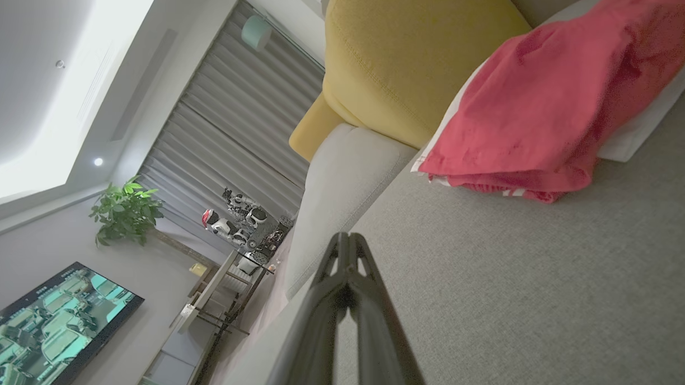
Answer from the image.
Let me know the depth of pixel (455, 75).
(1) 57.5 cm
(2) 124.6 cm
1
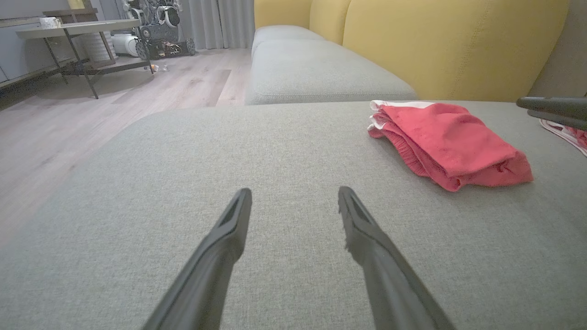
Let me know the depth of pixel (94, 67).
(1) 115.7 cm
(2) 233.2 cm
2
